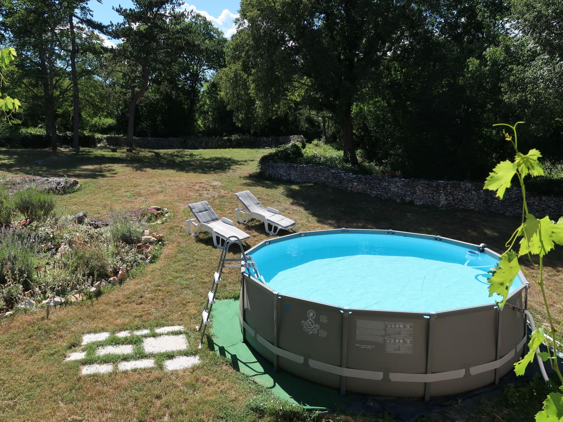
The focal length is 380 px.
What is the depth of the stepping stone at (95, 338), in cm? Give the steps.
Endpoints: (82, 340), (109, 333)
Actual size ≈ 41.2 cm
Apparent size = √((109 − 82)² + (340 − 333)²) = 28 px
Depth = focal length × actual size ÷ apparent size = 380 × 41.2 ÷ 28 = 559.1 cm
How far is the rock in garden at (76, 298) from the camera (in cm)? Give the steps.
Endpoints: (69, 299), (85, 296)
Actual size ≈ 27.6 cm
Apparent size = √((85 − 69)² + (299 − 296)²) = 16 px
Depth = focal length × actual size ÷ apparent size = 380 × 27.6 ÷ 16 = 655.5 cm
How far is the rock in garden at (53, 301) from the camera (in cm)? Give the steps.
Endpoints: (42, 304), (64, 299)
Actual size ≈ 38.0 cm
Apparent size = √((64 − 42)² + (304 − 299)²) = 23 px
Depth = focal length × actual size ÷ apparent size = 380 × 38.0 ÷ 23 = 627.8 cm
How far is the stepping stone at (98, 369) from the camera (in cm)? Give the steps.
Endpoints: (81, 369), (112, 367)
Actual size ≈ 40.0 cm
Apparent size = √((112 − 81)² + (369 − 367)²) = 31 px
Depth = focal length × actual size ÷ apparent size = 380 × 40.0 ÷ 31 = 490.3 cm
